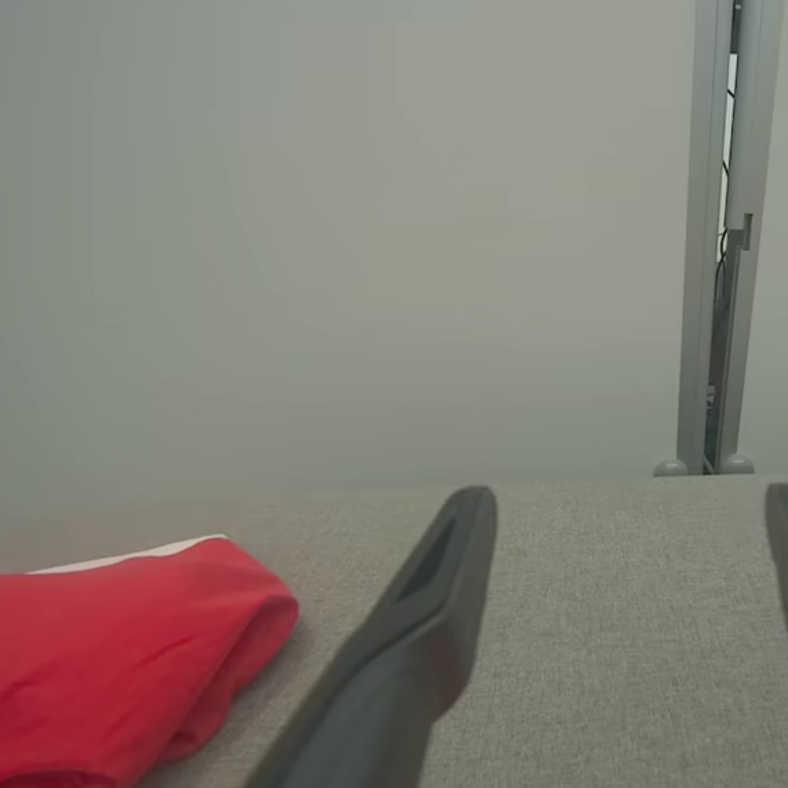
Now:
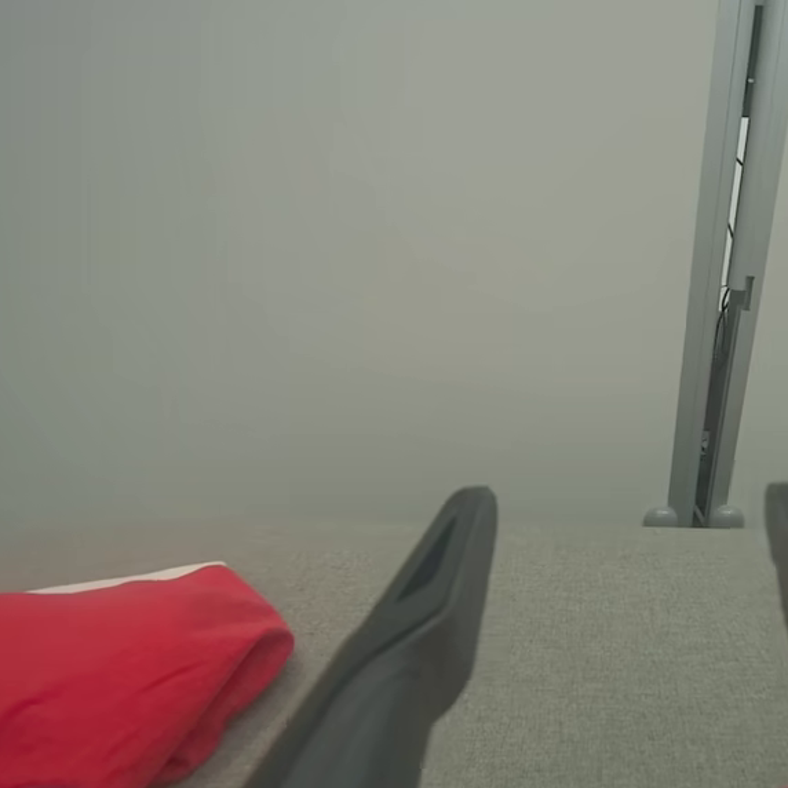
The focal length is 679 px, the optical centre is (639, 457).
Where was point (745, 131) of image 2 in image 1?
[735, 62]
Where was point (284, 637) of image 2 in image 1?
[289, 603]
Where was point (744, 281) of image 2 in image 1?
[742, 219]
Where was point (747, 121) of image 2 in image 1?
[736, 55]
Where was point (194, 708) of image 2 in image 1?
[198, 680]
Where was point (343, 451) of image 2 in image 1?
[343, 422]
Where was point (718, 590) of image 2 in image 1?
[734, 533]
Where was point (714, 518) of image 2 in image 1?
[724, 467]
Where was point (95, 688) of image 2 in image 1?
[91, 665]
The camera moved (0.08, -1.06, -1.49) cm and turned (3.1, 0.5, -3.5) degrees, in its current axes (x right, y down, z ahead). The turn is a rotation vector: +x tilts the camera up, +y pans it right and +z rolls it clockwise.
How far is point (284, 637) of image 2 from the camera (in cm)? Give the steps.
Match in image 1: (289, 603)
Lens distortion: small
With the camera's turn undone = (289, 603) rotated by (-3.1, -0.5, 3.5) degrees = (268, 620)
Shift in y = 620 - 637 = -17 px
Pixels from centre = 620 - 457 = 163 px
Depth = (focal length * move down - pixels from centre * move ahead) / shift = (679 * (-1.06) - 163 * (-1.49)) / (-17) = (-719.74 - (-242.87)) / (-17) = -476.87 / (-17) = 28.1 cm
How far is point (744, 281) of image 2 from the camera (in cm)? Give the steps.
Match in image 1: (742, 219)
Lens distortion: small
With the camera's turn undone = (742, 219) rotated by (-3.1, -0.5, 3.5) degrees = (747, 266)
Shift in y = 266 - 281 = -15 px
Pixels from centre = 266 - 457 = -191 px
Depth = (focal length * move down - pixels from centre * move ahead) / shift = (679 * (-1.06) - (-191) * (-1.49)) / (-15) = (-719.74 - 284.59) / (-15) = -1004.33 / (-15) = 67.0 cm
